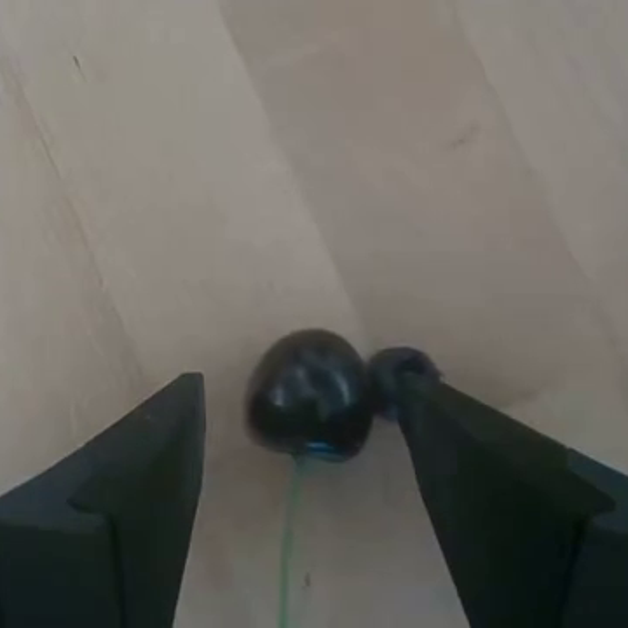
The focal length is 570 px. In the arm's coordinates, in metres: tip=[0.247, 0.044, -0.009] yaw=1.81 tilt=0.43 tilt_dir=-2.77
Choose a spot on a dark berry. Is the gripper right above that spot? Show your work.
Dark berry: pixel (311, 396)
Spot straight below the gripper: (315, 410)
Offset right in the image ≈ -0.001 m
Offset up in the image ≈ 0.003 m
Image right, in the arm's axes = (cos(yaw), sin(yaw)) = (cos(1.81), sin(1.81)) = (-0.237, 0.972)
Image up, in the arm's axes = (-sin(yaw), cos(yaw)) = (-0.972, -0.237)
Move = offset right × image right + offset up × image up = -0.001 × (-0.237, 0.972) + 0.003 × (-0.972, -0.237) = (-0.003, -0.002) m
Target = tip + move = (0.247, 0.044) + (-0.003, -0.002) = (0.244, 0.042) m
Distance to move = √((-0.003)² + (-0.002)²) = 0.004 m
Lined up (within 0.02 m)? 0.004 < 0.02, so yes
